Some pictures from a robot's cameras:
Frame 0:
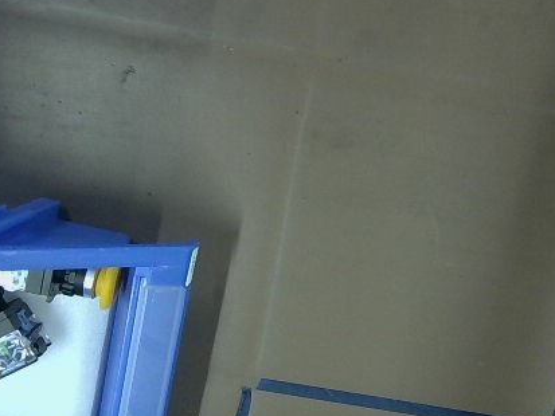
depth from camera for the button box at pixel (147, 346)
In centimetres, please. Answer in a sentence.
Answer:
The depth is 39 cm.
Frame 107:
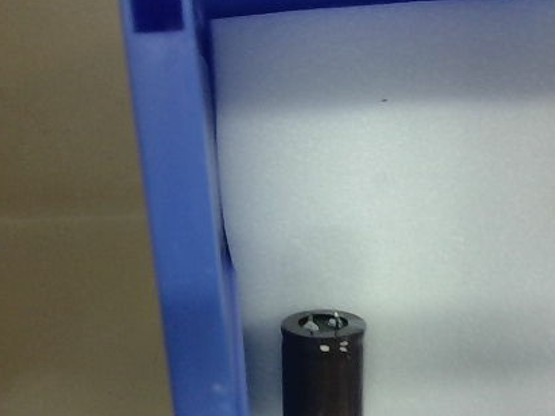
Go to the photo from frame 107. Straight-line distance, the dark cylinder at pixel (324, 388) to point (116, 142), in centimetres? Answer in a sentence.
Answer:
It's about 12 cm.
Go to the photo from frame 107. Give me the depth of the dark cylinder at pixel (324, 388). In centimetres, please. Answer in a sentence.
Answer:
Its depth is about 22 cm.
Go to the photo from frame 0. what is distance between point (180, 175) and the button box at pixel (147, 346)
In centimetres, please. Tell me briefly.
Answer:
12 cm
